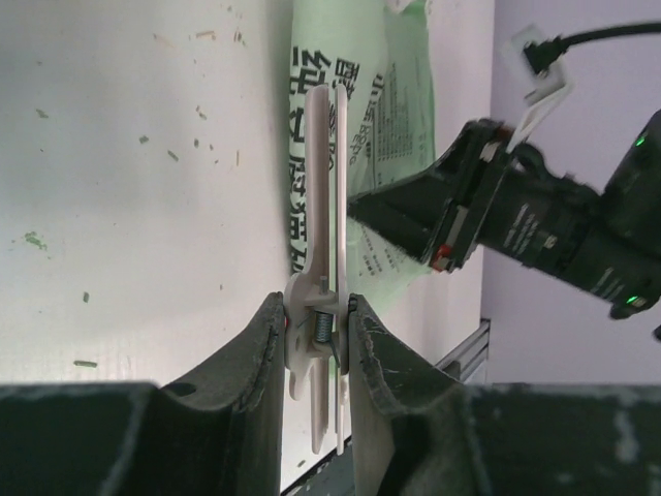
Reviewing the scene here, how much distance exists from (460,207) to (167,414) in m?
0.28

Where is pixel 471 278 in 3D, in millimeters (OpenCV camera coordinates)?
(230, 50, 728)

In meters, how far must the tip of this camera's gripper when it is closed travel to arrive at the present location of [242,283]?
0.14

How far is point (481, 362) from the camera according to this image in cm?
80.8

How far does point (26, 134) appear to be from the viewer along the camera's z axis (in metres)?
0.17

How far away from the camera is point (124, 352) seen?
0.685 feet

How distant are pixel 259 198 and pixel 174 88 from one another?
85 mm

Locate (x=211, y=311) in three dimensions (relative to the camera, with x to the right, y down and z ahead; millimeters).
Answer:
(-69, 37, 254)

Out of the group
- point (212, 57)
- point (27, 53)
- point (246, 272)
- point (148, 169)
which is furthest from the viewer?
point (246, 272)

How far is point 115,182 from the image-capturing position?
7.87 inches

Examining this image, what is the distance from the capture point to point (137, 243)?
0.694 feet

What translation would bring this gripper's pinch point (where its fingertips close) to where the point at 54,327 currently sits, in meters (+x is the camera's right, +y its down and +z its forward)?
(-0.111, 0.014, 0.032)

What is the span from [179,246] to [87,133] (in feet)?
0.23

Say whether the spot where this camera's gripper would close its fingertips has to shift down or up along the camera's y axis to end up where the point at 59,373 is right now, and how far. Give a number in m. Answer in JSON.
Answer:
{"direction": "down", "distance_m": 0.035}

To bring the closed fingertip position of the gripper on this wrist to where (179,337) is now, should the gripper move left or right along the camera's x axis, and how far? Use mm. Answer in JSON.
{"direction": "left", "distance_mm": 77}

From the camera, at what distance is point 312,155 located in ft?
0.45

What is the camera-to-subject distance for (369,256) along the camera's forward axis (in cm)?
36.3

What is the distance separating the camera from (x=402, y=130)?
14.85 inches

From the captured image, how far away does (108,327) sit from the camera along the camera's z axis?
0.20 meters

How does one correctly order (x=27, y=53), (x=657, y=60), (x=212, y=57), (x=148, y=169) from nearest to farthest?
1. (x=27, y=53)
2. (x=148, y=169)
3. (x=212, y=57)
4. (x=657, y=60)

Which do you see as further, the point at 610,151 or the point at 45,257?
the point at 610,151

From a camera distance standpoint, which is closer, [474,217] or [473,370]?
[474,217]

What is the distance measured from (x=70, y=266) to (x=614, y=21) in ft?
2.73

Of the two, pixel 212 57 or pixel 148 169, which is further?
pixel 212 57

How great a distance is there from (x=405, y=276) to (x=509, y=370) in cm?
55.4

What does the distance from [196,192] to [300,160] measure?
82 mm

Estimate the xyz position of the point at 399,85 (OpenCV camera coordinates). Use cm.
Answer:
(5.6, -13.3, 36.3)
